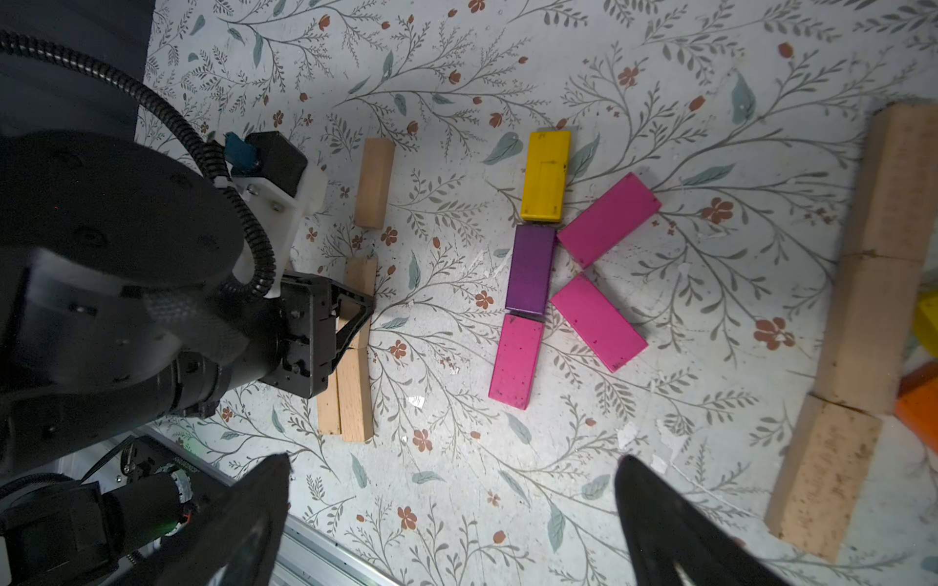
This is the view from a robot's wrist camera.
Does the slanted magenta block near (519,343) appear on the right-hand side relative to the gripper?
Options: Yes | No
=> Yes
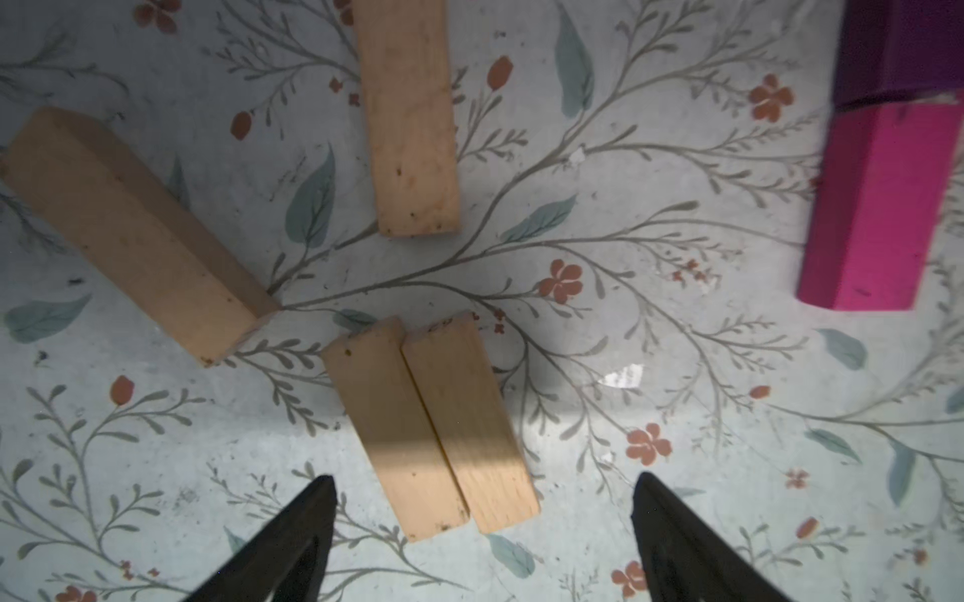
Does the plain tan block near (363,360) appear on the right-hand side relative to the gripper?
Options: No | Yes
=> No
